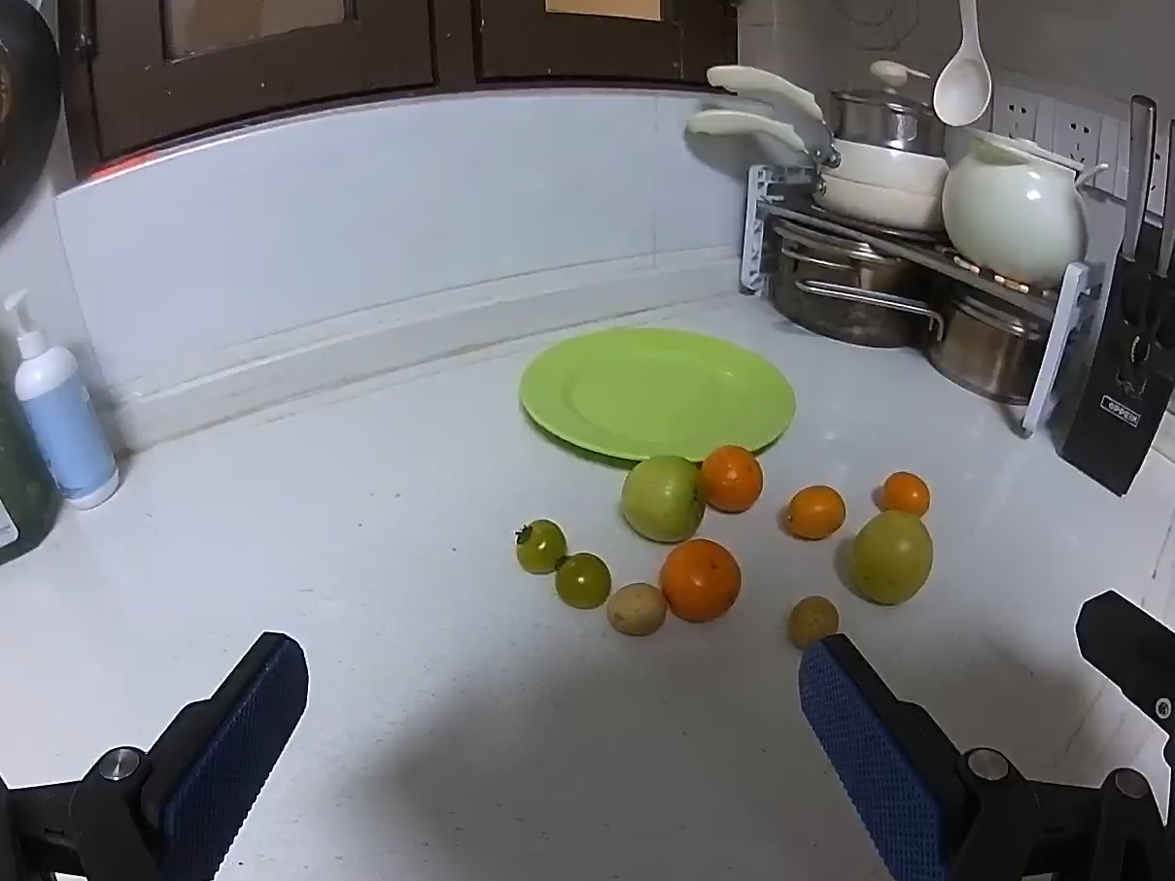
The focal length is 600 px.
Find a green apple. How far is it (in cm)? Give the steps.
Pixel: (659, 503)
Endpoints: (662, 457), (662, 542)
Size in pixels = 542 - 457 = 85 px
Real size ≈ 4.8 cm
Distance = focal length × real size / size in pixels = 600 × 4.8 / 85 = 33.9 cm
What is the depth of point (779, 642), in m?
0.282
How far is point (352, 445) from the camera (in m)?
0.450
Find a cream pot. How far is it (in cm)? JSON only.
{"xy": [1010, 196], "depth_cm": 35.9}
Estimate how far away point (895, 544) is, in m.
0.278
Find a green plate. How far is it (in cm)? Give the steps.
Pixel: (633, 393)
Endpoints: (520, 394), (793, 394)
Size in pixels = 793 - 520 = 273 px
Real size ≈ 22.1 cm
Distance = focal length × real size / size in pixels = 600 × 22.1 / 273 = 48.6 cm
